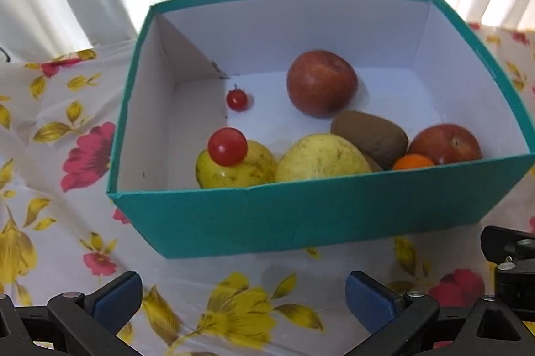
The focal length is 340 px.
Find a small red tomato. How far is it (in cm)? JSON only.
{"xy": [227, 143], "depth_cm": 22.1}
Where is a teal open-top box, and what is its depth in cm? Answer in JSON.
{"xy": [425, 70], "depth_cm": 32.2}
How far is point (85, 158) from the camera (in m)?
0.330
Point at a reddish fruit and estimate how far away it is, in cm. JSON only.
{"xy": [445, 143], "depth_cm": 23.3}
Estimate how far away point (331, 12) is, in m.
0.291
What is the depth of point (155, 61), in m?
0.288
